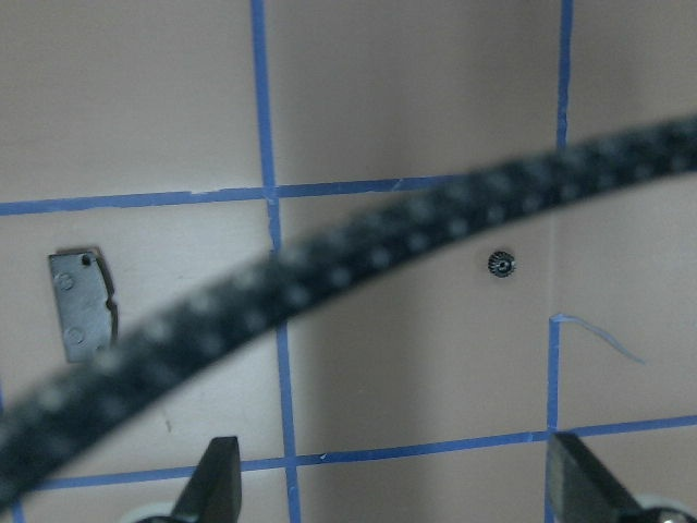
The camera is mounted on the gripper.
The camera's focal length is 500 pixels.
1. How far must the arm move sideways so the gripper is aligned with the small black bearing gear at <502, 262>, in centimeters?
For the small black bearing gear at <502, 262>: 11.3 centimeters to the right.
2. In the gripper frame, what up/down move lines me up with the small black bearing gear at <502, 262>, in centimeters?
The up/down offset of the small black bearing gear at <502, 262> from the tool axis, in the gripper's frame, is 2.8 centimeters up.
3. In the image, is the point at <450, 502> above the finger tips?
No.
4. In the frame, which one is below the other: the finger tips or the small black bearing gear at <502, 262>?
The finger tips appear below the small black bearing gear at <502, 262> in the frame.
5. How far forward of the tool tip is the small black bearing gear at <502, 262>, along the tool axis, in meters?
Estimated 0.273 meters.
